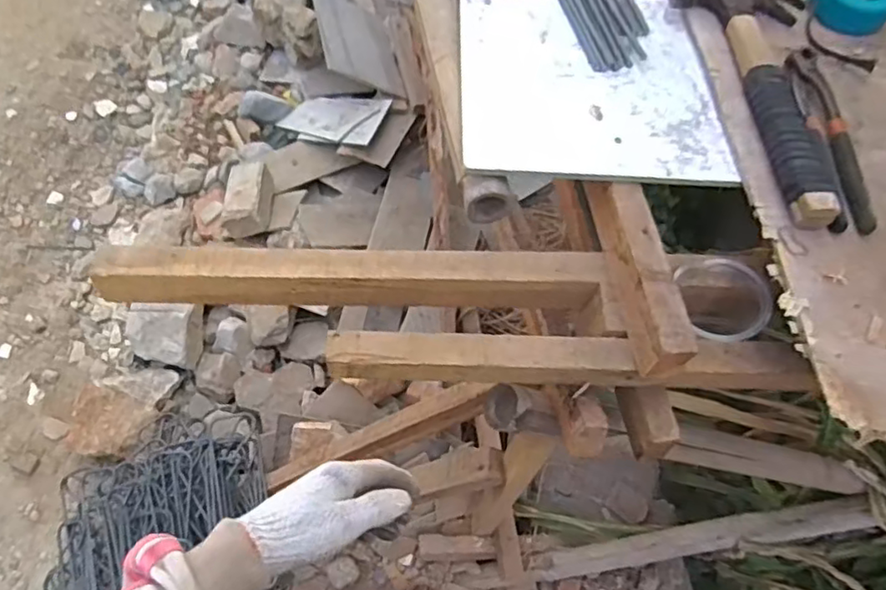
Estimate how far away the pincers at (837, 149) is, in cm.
60.3
